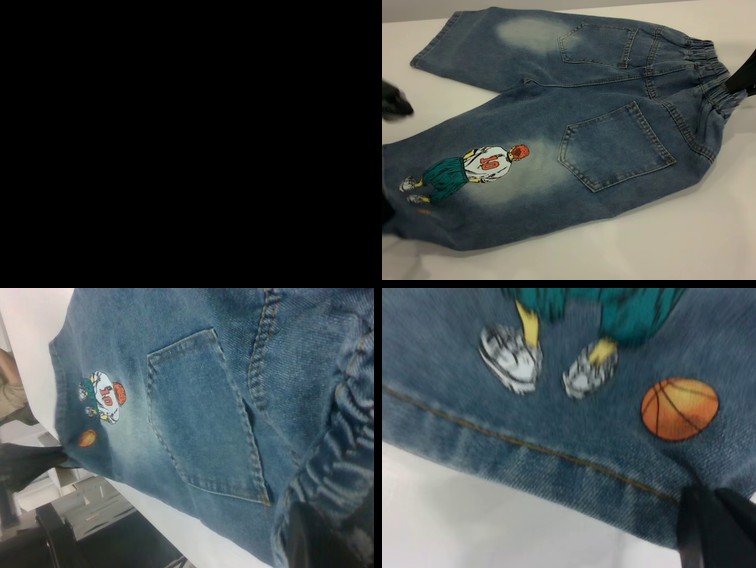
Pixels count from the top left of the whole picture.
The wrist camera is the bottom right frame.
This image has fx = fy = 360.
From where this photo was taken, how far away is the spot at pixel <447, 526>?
Somewhere near 168 mm.
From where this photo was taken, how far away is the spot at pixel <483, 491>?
Somewhere near 164 mm.
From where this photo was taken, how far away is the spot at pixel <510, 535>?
Somewhere near 173 mm.
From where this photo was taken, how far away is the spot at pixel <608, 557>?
Somewhere near 183 mm.
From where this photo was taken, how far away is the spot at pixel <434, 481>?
Somewhere near 160 mm.
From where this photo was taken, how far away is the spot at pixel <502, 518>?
Somewhere near 170 mm.
